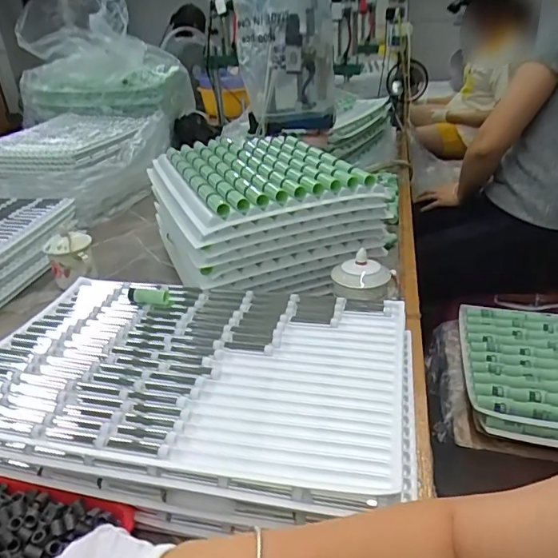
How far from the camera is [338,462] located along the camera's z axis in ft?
1.42

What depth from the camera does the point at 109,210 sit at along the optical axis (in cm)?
128.4

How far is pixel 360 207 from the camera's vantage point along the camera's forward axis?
2.471 ft

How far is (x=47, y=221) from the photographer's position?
1.02 metres

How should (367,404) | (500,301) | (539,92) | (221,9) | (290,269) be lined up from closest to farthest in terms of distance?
(367,404) → (290,269) → (539,92) → (500,301) → (221,9)

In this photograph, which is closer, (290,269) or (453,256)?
(290,269)

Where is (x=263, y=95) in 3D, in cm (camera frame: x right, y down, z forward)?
(-3.5, -41.5, 111.1)

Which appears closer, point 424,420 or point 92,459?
point 92,459

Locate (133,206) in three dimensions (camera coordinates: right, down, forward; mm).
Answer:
(-400, -199, 1347)

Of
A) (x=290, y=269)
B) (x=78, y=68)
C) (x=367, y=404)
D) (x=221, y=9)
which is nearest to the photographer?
(x=367, y=404)

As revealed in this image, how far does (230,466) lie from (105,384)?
0.625 feet

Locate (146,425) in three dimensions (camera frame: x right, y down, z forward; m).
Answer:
(-0.130, 0.144, 0.481)

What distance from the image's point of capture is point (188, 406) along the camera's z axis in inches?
19.97

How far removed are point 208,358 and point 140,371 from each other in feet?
0.26

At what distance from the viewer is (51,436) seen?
1.542 feet

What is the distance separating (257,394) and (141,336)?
0.18 meters

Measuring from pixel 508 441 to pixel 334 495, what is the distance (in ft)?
1.71

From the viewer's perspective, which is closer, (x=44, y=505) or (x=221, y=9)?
(x=44, y=505)

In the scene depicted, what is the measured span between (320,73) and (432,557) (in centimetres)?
102.8

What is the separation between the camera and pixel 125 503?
0.46 meters

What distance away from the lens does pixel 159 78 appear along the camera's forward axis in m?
1.56

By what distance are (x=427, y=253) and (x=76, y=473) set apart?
1058 millimetres

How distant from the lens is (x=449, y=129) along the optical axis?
249.1cm
